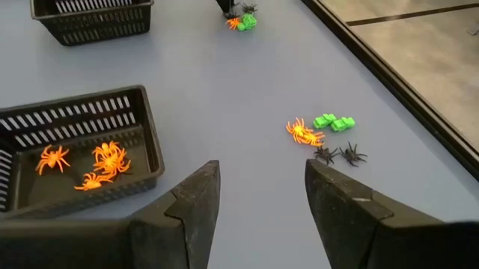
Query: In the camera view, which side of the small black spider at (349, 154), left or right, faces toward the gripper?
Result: left
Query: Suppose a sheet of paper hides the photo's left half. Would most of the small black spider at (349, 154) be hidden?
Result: no
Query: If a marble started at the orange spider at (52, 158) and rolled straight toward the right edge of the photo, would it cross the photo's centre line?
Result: yes
